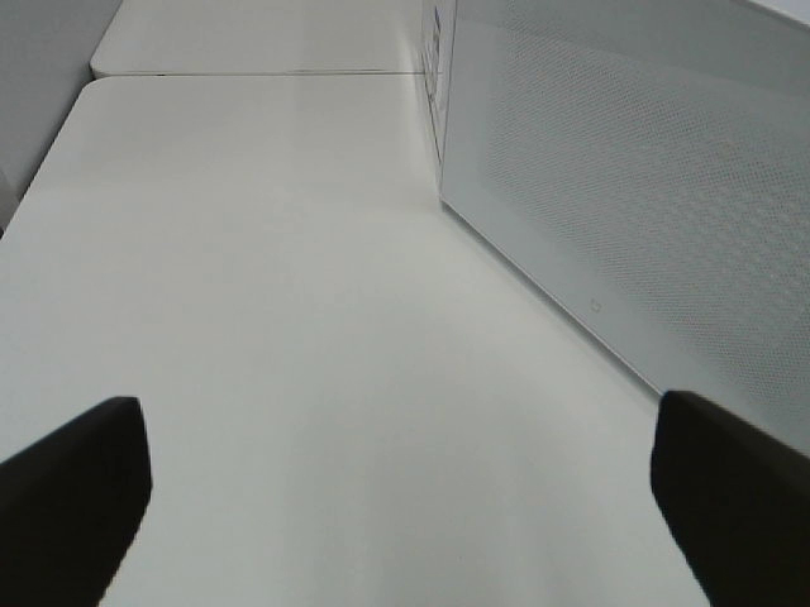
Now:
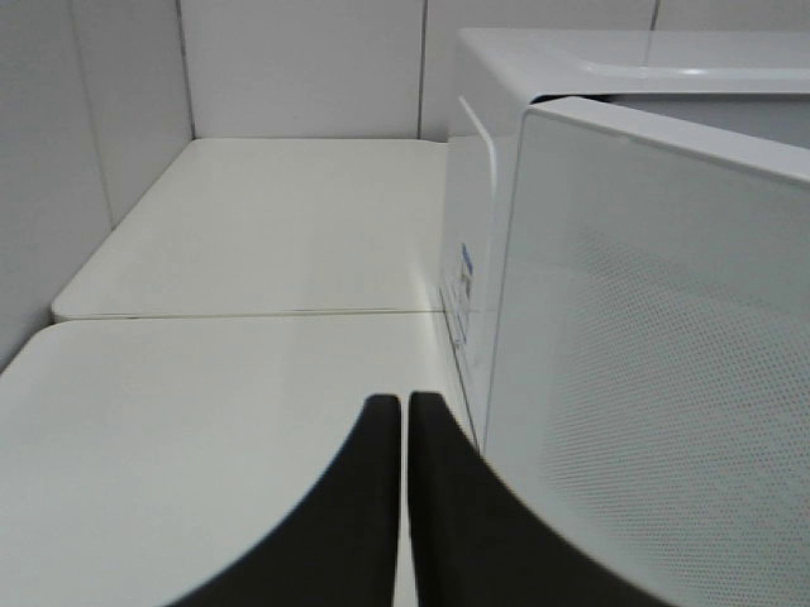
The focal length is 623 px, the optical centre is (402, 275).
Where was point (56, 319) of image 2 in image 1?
[96, 75]
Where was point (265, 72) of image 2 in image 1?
out of view
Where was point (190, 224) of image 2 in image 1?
out of view
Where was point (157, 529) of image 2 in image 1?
[211, 220]
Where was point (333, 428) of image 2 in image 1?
[334, 160]
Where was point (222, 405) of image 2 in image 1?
[246, 143]
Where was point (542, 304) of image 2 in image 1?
[480, 45]
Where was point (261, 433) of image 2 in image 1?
[279, 162]
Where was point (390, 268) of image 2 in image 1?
[380, 36]
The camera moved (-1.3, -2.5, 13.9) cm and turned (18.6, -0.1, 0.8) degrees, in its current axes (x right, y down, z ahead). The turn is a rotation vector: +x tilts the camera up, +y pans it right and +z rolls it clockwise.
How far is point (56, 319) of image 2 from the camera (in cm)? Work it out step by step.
Match in image 1: (96, 75)
Lens distortion: small
With the camera's turn undone = (96, 75) rotated by (-18.6, 0.1, -0.8) degrees = (110, 288)
Parallax in x = 110 - 56 = 54 px
Pixels from centre = 110 - 402 = -292 px
Depth = (focal length * move right - pixels from centre * move ahead) / parallax = (623 * (-1.3) - (-292) * 13.9) / 54 = (-809.9 - (-4058.8)) / 54 = 3248.9 / 54 = 60.2 cm
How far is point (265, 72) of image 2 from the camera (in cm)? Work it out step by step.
Match in image 1: out of view, so can't triangulate
Depth ~ 97.5 cm
